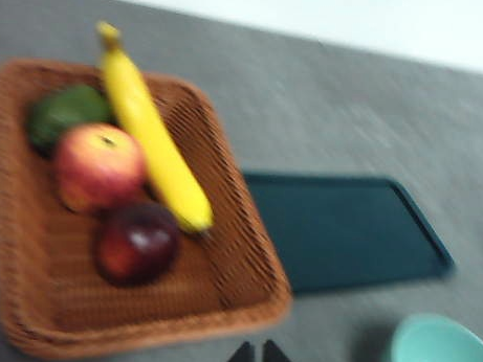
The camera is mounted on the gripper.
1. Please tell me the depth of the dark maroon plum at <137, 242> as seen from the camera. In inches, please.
Around 13.3in.
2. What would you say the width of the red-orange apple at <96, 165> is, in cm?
6.7cm wide.
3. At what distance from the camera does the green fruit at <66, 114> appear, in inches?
About 15.6in from the camera.
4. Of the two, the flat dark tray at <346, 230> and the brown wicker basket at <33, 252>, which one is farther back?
The flat dark tray is the more distant one.
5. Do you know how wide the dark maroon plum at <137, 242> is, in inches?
Roughly 2.7in.
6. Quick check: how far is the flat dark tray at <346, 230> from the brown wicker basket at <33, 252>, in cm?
Approximately 32.6cm.
